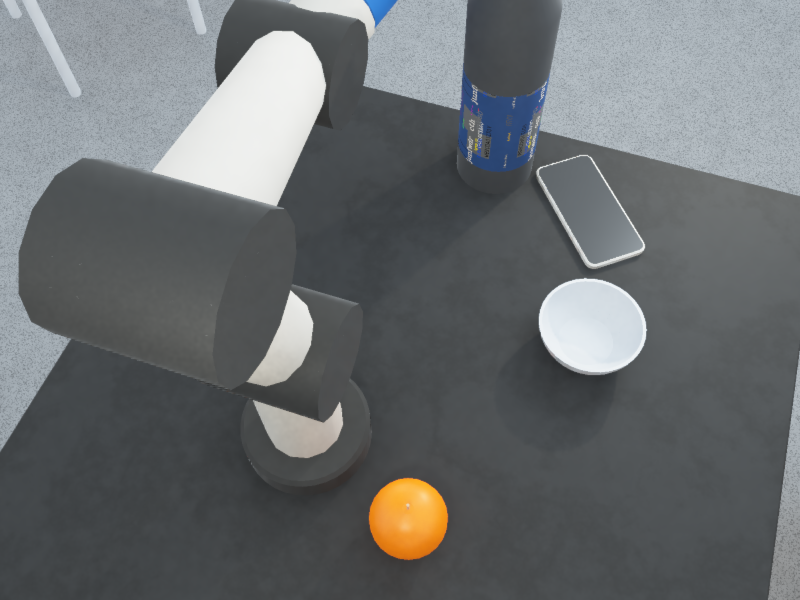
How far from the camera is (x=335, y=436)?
0.740 m

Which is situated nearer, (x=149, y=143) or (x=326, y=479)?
(x=326, y=479)

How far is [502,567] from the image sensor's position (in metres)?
0.724

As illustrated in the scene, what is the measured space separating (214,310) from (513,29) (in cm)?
48.3

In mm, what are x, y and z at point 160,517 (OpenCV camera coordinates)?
(-222, 201, 752)

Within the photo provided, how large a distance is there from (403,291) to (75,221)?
20.54 inches

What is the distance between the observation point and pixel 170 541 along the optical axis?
0.740m

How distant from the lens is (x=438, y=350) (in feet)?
2.732

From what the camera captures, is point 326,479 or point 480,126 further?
point 480,126

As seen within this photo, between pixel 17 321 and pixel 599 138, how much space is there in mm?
1437

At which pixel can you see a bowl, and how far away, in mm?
(592, 326), 839 mm

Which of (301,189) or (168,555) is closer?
(168,555)

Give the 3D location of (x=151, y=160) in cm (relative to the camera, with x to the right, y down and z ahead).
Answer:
(-61.8, -34.7, 201.8)

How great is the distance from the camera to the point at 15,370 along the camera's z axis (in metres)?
1.734

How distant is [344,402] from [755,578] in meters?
0.398

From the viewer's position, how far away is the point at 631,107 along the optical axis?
6.815 feet

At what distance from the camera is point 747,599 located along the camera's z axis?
0.707 m

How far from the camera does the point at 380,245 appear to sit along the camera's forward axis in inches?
35.39
